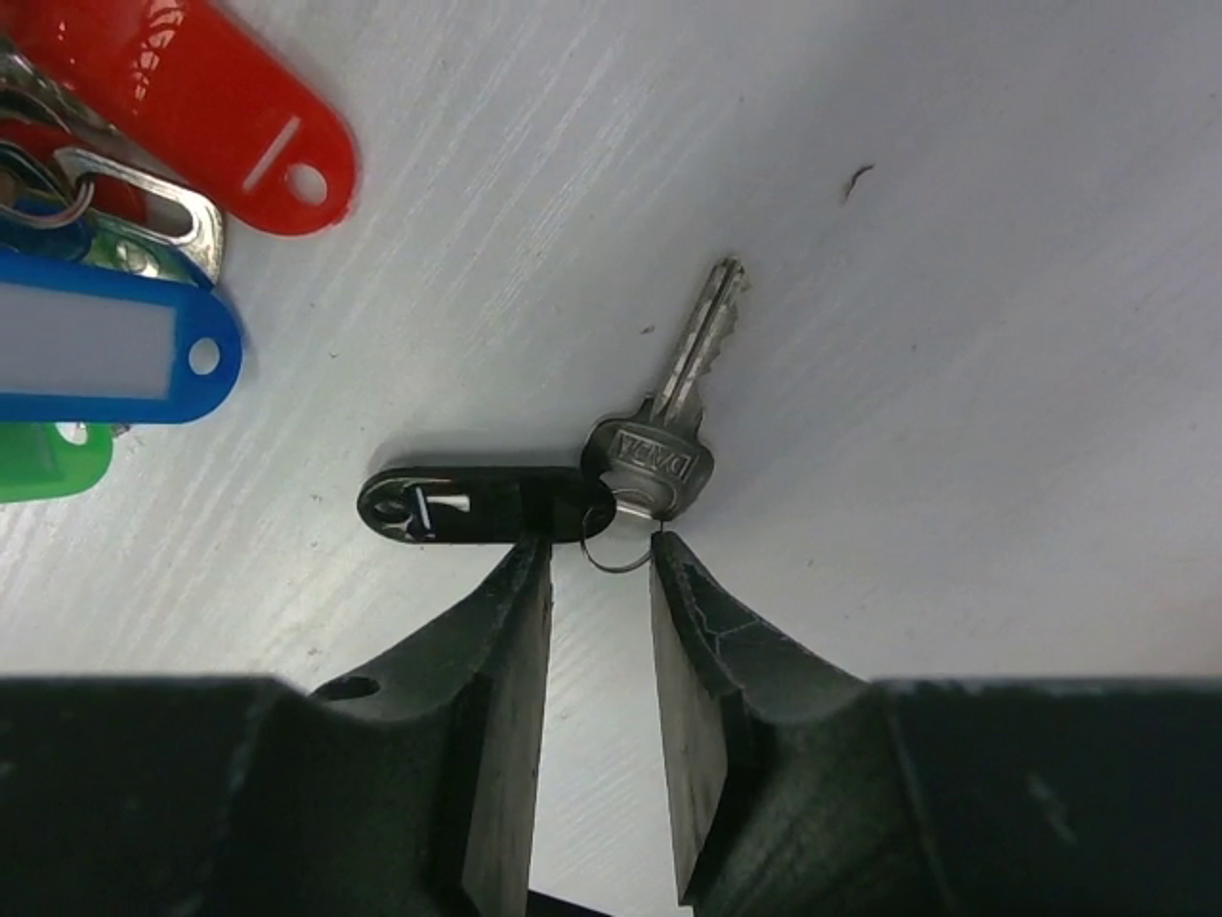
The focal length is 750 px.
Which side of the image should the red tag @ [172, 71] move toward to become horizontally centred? right
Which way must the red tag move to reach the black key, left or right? right
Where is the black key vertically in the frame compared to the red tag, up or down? down
